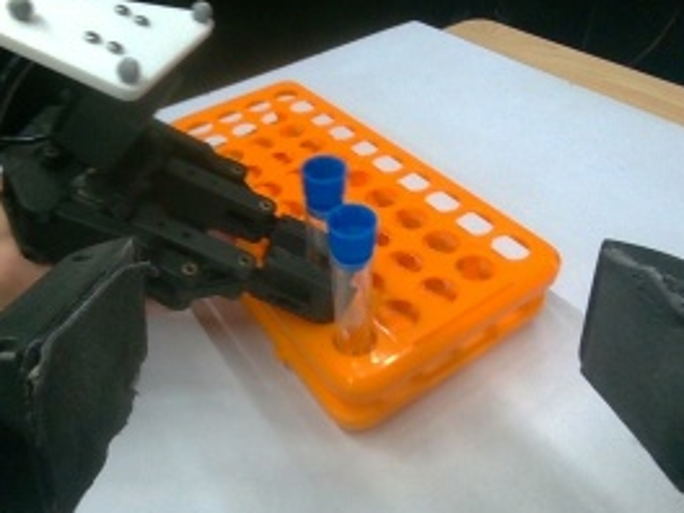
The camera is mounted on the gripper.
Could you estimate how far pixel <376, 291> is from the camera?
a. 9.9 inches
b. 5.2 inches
a
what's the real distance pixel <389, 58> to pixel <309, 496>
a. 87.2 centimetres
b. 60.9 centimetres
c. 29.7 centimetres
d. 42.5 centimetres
d
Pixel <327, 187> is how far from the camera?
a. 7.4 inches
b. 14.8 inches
a
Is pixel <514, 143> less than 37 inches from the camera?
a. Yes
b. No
a
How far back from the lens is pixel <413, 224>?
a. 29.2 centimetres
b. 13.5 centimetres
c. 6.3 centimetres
a
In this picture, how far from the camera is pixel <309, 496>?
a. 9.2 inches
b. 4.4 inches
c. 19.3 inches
a
